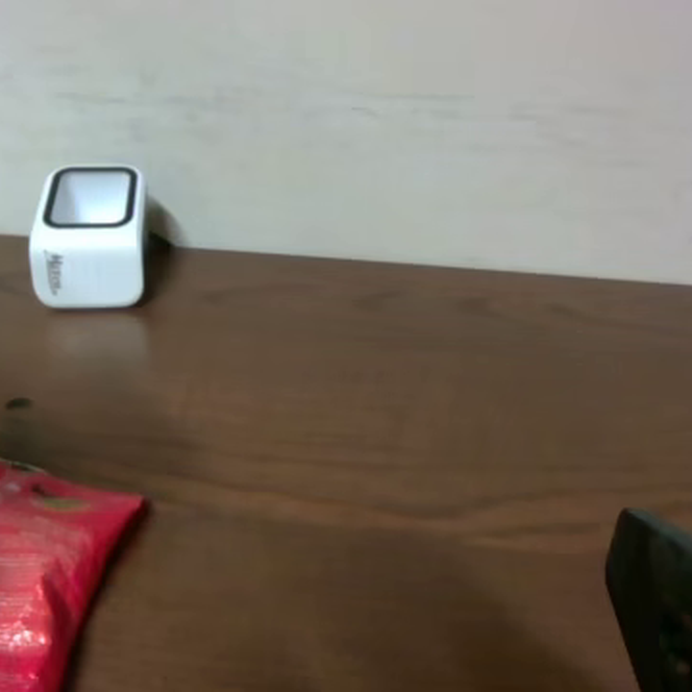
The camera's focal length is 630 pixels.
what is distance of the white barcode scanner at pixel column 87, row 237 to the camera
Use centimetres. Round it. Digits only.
48

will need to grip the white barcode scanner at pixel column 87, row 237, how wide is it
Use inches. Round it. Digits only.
3

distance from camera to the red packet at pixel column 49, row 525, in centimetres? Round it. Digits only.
27

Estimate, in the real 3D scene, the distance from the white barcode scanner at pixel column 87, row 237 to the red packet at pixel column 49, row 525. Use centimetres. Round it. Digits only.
27

